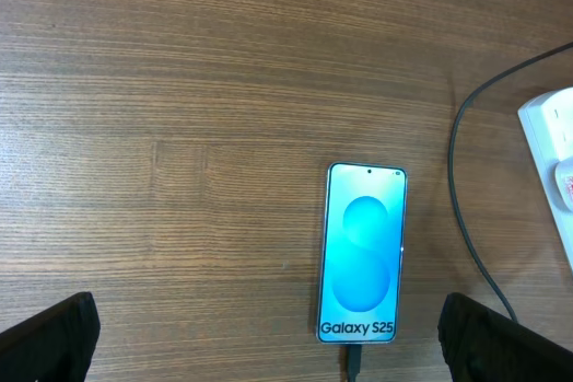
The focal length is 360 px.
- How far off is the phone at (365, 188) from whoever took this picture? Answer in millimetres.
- Looks like 291 mm.
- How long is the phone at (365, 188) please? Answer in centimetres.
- Best guess, 14.6 cm.
